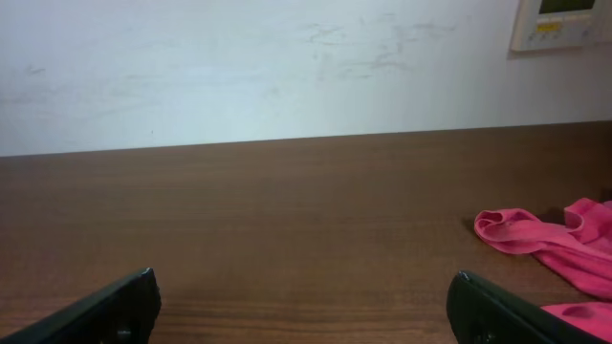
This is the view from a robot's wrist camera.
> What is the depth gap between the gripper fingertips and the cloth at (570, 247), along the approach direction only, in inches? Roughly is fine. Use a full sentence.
Looking down the gripper's axis, the fingertips are behind the cloth at (570, 247) by 6 in.
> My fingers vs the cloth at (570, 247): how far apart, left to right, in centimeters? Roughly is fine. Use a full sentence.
With respect to the gripper tips, the lateral displacement of the cloth at (570, 247) is 25 cm to the right.
